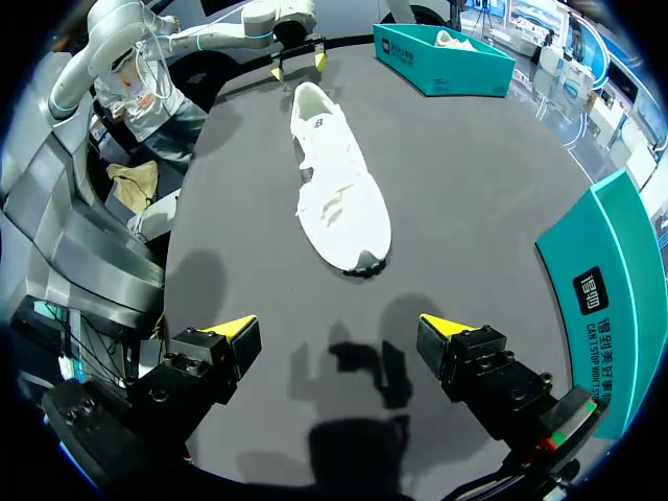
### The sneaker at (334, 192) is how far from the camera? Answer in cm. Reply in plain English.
The depth of the sneaker at (334, 192) is 25 centimeters.

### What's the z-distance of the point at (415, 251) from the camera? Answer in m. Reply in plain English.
From where the picture was taken, the point at (415, 251) is about 0.27 meters away.

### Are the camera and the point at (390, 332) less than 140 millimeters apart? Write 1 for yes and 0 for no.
0

